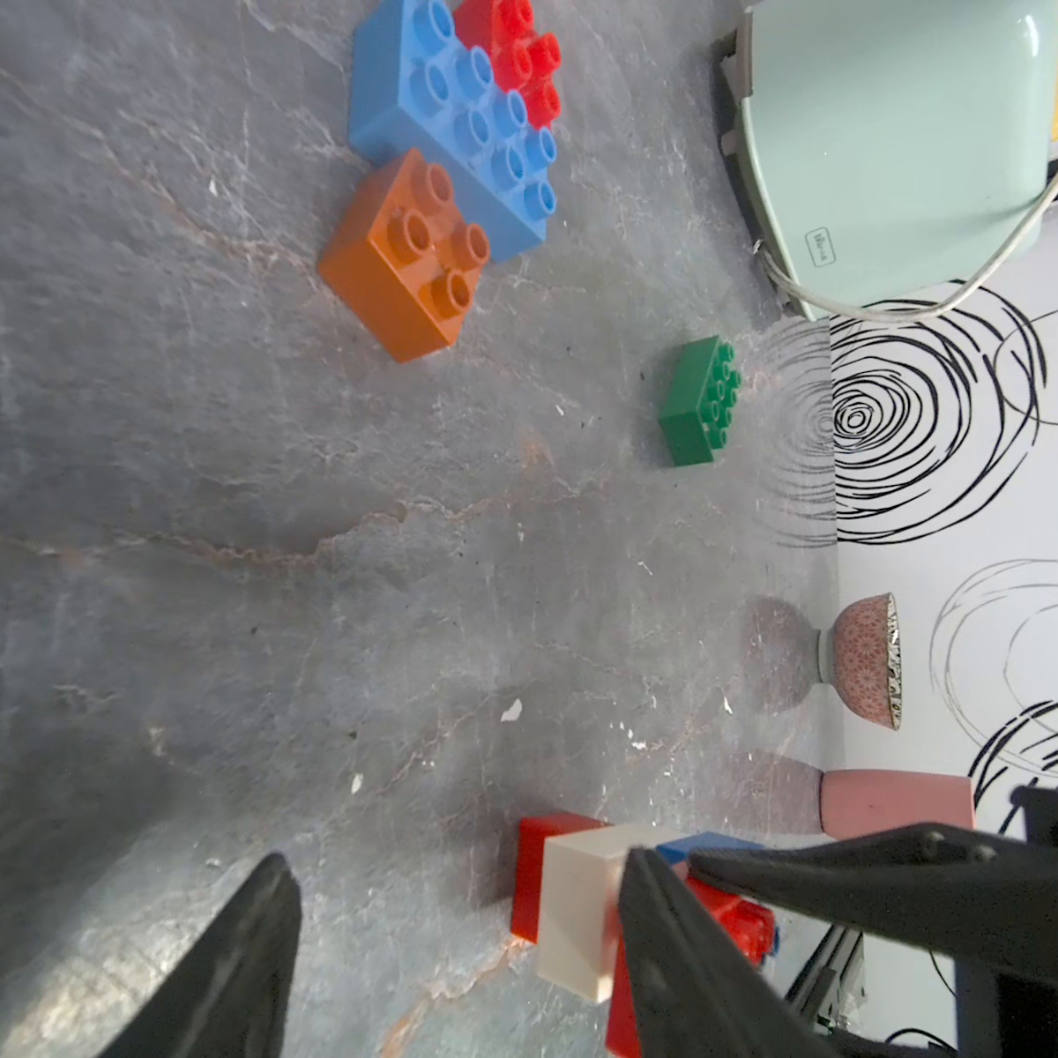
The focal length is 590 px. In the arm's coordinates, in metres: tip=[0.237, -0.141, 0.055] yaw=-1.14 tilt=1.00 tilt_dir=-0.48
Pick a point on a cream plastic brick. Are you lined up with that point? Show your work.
Cream plastic brick: pixel (583, 857)
Going straight down, the gripper lands at: (283, 803)
Gap right in the image ~ 0.070 m
Gap up in the image ~ -0.025 m
Image right, in the arm's axes = (cos(yaw), sin(yaw)) = (cos(-1.14), sin(-1.14)) = (0.418, -0.909)
Image up, in the arm's axes = (-sin(yaw), cos(yaw)) = (0.909, 0.418)
Move = gap right * image right + gap up * image up = 0.070 * (0.418, -0.909) + (-0.025) * (0.909, 0.418) = (0.007, -0.074) m
New position = tip + move = (0.237, -0.141) + (0.007, -0.074) = (0.244, -0.215) m
Distance to move = sqrt(0.007**2 + (-0.074)**2) = 0.074 m
Lined up (within 0.02 m)? 0.074 >= 0.02, so no
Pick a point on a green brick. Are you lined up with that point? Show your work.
Green brick: pixel (701, 402)
Going straight down, the gripper lands at: (283, 803)
Gap right in the image ~ 0.221 m
Gap up in the image ~ 0.125 m
Image right, in the arm's axes = (cos(yaw), sin(yaw)) = (cos(-1.14), sin(-1.14)) = (0.418, -0.909)
Image up, in the arm's axes = (-sin(yaw), cos(yaw)) = (0.909, 0.418)
Move = gap right * image right + gap up * image up = 0.221 * (0.418, -0.909) + 0.125 * (0.909, 0.418) = (0.206, -0.149) m
New position = tip + move = (0.237, -0.141) + (0.206, -0.149) = (0.443, -0.290) m
Distance to move = sqrt(0.206**2 + (-0.149)**2) = 0.254 m
Lined up (within 0.02 m)? 0.254 >= 0.02, so no
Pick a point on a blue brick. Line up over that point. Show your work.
Blue brick: pixel (430, 104)
Going straight down, the gripper lands at: (283, 803)
Gap right in the image ~ 0.025 m
Gap up in the image ~ 0.151 m
Image right, in the arm's axes = (cos(yaw), sin(yaw)) = (cos(-1.14), sin(-1.14)) = (0.418, -0.909)
Image up, in the arm's axes = (-sin(yaw), cos(yaw)) = (0.909, 0.418)
Move = gap right * image right + gap up * image up = 0.025 * (0.418, -0.909) + 0.151 * (0.909, 0.418) = (0.148, 0.040) m
New position = tip + move = (0.237, -0.141) + (0.148, 0.040) = (0.385, -0.101) m
Distance to move = sqrt(0.148**2 + 0.040**2) = 0.153 m
Lined up already (within 0.02 m)? 0.153 >= 0.02, so no
